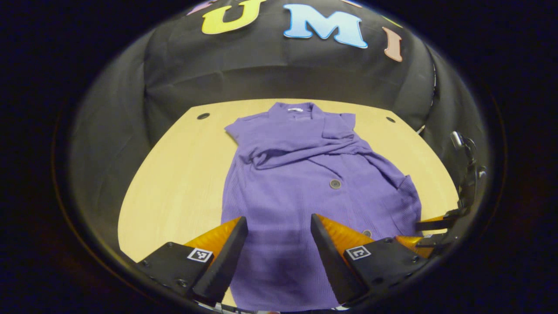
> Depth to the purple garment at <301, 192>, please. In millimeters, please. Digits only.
236
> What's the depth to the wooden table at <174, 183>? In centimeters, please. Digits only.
25.4
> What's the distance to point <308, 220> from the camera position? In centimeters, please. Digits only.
19.6
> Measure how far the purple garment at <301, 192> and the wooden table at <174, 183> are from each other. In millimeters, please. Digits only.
282
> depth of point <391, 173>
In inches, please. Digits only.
9.3
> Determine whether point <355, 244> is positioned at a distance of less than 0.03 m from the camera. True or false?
false
